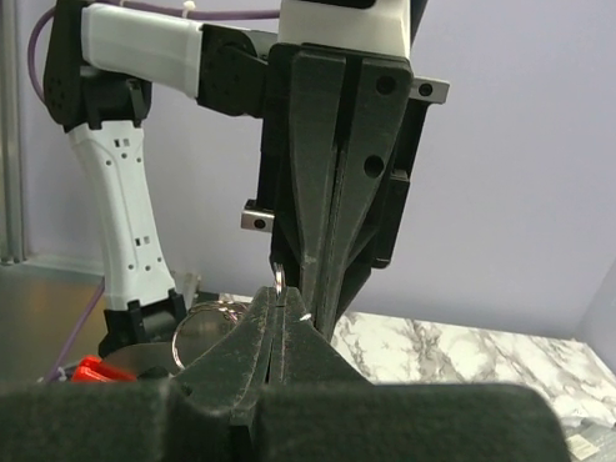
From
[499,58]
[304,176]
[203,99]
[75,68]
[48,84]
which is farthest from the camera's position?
[499,58]

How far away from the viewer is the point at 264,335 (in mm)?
105

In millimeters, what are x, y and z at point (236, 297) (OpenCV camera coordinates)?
(-121, 114, 833)

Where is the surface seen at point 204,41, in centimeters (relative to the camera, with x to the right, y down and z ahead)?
(-7.3, -13.4, 34.6)

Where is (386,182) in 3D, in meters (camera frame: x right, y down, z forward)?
(0.036, -0.022, 0.225)

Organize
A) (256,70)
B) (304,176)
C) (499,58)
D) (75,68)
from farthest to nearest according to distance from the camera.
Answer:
(499,58)
(75,68)
(256,70)
(304,176)

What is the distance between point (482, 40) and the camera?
0.729 metres

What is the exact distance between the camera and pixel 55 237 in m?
0.800

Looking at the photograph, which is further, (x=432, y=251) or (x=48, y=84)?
(x=432, y=251)

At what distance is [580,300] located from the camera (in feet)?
3.129

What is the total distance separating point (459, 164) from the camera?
80.9 cm

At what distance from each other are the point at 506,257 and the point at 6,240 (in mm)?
849

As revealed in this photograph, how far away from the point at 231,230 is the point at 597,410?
65.1 centimetres

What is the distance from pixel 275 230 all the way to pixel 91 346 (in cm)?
51.4

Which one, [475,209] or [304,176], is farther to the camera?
[475,209]

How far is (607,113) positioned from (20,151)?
0.921 meters

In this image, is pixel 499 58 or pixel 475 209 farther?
pixel 475 209

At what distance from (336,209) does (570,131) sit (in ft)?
2.460

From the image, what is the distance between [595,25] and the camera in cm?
73.6

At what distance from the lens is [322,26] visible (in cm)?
21.1

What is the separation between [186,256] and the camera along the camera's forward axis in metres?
0.833

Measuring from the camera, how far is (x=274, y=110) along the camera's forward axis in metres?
0.221
